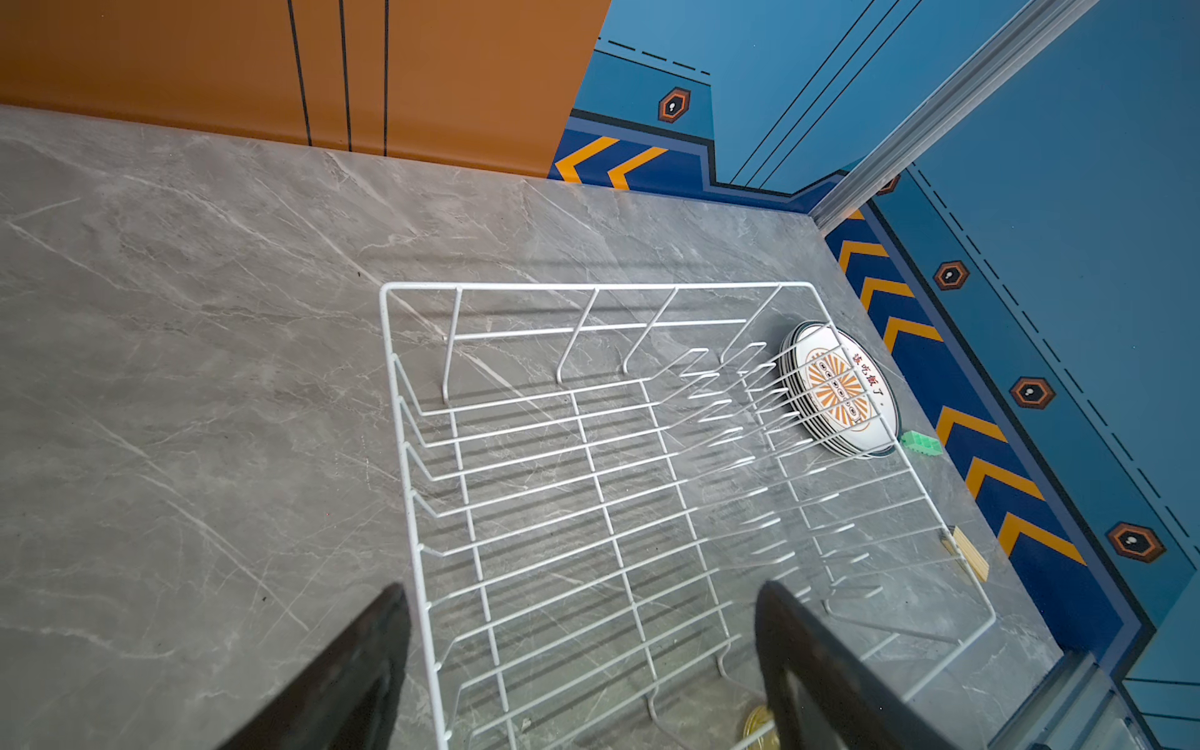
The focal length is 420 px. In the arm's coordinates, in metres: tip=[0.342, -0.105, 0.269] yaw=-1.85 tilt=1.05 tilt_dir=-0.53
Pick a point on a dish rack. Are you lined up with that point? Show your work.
Dish rack: pixel (622, 482)
Where the gripper would land if lowered vertically: (440, 629)
Gap right in the picture: about 0.149 m
Gap up in the picture: about 0.112 m
Picture right, in the arm's axes = (cos(yaw), sin(yaw)) = (cos(-1.85), sin(-1.85)) = (-0.276, -0.961)
Picture up, in the arm's axes = (-sin(yaw), cos(yaw)) = (0.961, -0.276)
Move = gap right * picture right + gap up * picture up = 0.149 * (-0.276, -0.961) + 0.112 * (0.961, -0.276) = (0.067, -0.174) m
Target = tip + move = (0.342, -0.105) + (0.067, -0.174) = (0.409, -0.279) m
Length of the move = sqrt(0.067^2 + (-0.174)^2) = 0.186 m
Lined up (within 0.02 m)? 0.186 >= 0.02, so no
